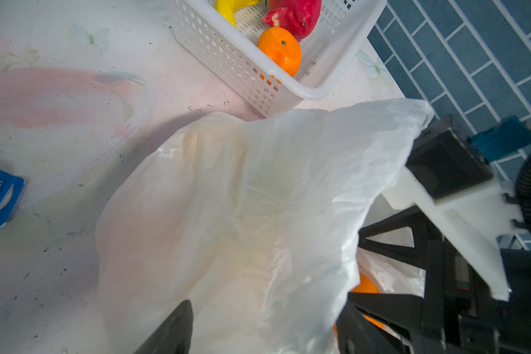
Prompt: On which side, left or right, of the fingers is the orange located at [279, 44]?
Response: right

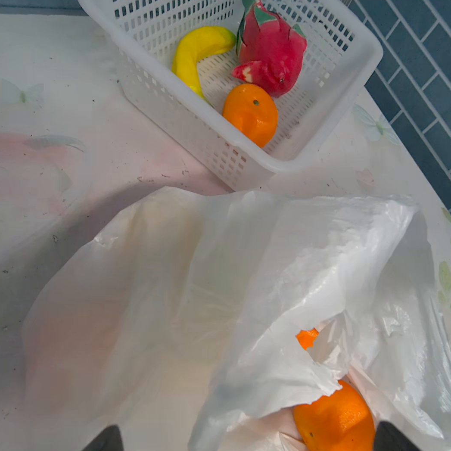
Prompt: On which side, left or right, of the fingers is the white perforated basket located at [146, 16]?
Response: left

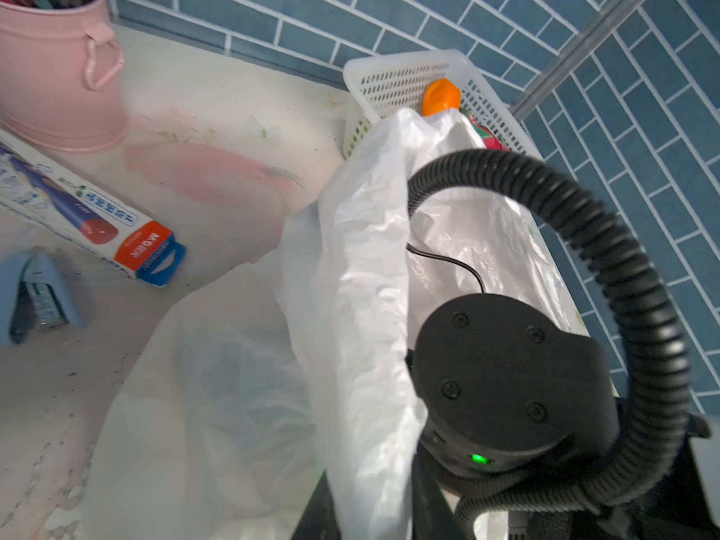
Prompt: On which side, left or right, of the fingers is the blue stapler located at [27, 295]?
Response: left

